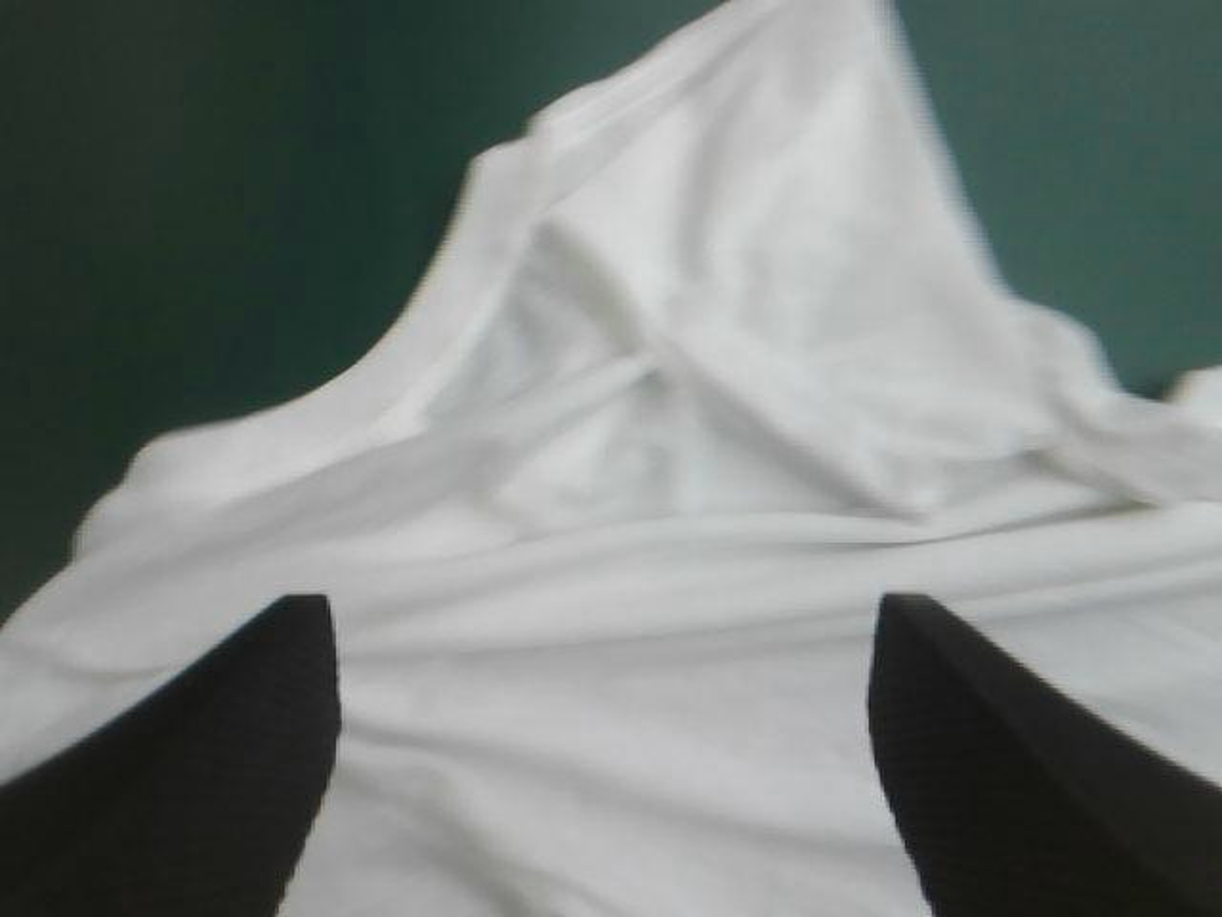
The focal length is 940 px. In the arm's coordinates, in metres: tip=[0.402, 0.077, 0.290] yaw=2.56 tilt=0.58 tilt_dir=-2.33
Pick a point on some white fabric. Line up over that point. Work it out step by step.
White fabric: at (711, 386)
Going straight down, the gripper lands at: (542, 627)
Error right in the image ≈ 0.062 m
Error up in the image ≈ 0.083 m
Image right, in the arm's axes = (cos(yaw), sin(yaw)) = (cos(2.56), sin(2.56)) = (-0.836, 0.549)
Image up, in the arm's axes = (-sin(yaw), cos(yaw)) = (-0.549, -0.836)
Move = error right × image right + error up × image up = 0.062 × (-0.836, 0.549) + 0.083 × (-0.549, -0.836) = (-0.097, -0.035) m
New position = tip + move = (0.402, 0.077) + (-0.097, -0.035) = (0.305, 0.042) m
Distance to move = √((-0.097)² + (-0.035)²) = 0.103 m
Lined up already (within 0.02 m)? 0.103 ≥ 0.02, so no
